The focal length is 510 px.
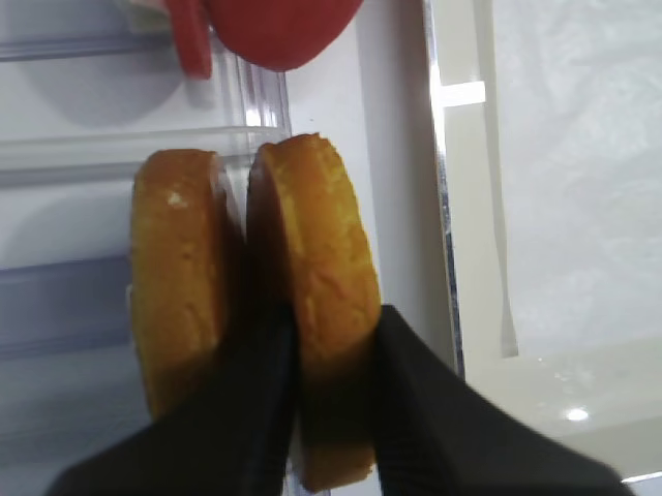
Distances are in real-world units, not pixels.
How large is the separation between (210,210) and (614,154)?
18.9 cm

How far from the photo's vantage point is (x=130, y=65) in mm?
193

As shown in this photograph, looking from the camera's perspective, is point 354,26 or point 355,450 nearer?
point 355,450

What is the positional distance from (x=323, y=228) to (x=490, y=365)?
151 millimetres

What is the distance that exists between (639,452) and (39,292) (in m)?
0.27

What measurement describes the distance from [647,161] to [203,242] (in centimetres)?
20.7

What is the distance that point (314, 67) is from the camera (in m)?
0.20

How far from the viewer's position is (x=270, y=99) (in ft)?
0.66

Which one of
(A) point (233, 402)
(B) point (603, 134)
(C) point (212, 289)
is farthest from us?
(B) point (603, 134)

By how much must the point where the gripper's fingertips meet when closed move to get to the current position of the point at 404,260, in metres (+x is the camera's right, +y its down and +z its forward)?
(0.030, -0.012, 0.094)

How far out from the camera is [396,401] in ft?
0.27

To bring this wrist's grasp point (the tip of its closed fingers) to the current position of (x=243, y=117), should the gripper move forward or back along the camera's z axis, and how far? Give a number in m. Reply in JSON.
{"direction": "forward", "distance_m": 0.080}

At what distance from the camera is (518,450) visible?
6.2 cm

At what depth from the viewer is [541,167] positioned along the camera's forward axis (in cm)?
21.7

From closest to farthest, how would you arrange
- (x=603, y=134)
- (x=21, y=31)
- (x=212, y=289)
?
(x=212, y=289) < (x=21, y=31) < (x=603, y=134)

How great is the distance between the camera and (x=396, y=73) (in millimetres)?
209

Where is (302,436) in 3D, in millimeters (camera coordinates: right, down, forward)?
(-6, 45, 107)

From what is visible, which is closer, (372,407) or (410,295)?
(372,407)

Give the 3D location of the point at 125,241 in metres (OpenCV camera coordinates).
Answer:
(-0.080, 0.007, 0.196)

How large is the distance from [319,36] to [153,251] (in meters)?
0.09

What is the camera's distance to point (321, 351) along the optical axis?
10.0 centimetres

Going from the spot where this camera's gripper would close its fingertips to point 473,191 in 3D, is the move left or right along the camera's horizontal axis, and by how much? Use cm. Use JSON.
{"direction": "right", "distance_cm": 5.8}

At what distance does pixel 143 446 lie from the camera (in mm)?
63

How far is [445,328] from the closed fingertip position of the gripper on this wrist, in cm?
11.0

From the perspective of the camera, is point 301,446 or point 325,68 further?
point 325,68

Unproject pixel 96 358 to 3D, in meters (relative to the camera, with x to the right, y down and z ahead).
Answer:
(-0.091, 0.052, 0.197)

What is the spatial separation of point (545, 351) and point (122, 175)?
191 mm
